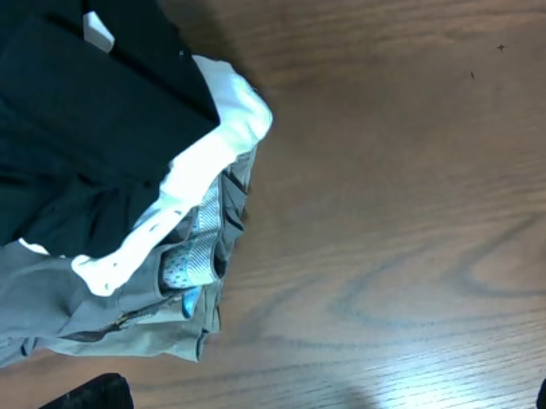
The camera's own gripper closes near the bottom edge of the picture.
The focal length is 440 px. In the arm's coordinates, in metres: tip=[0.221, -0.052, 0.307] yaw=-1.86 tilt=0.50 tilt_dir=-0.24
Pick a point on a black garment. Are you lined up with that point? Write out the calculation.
Black garment: at (52, 124)
Going straight down, the gripper lands at: (343, 292)
Offset right in the image: about -0.173 m
Offset up in the image: about 0.108 m
Image right, in the arm's axes = (cos(yaw), sin(yaw)) = (cos(-1.86), sin(-1.86)) = (-0.285, -0.958)
Image up, in the arm's axes = (-sin(yaw), cos(yaw)) = (0.958, -0.285)
Move = offset right * image right + offset up * image up = -0.173 * (-0.285, -0.958) + 0.108 * (0.958, -0.285) = (0.153, 0.135) m
Target = tip + move = (0.221, -0.052) + (0.153, 0.135) = (0.374, 0.083) m
Distance to move = sqrt(0.153^2 + 0.135^2) = 0.204 m
Lined up (within 0.02 m)? 0.204 >= 0.02, so no
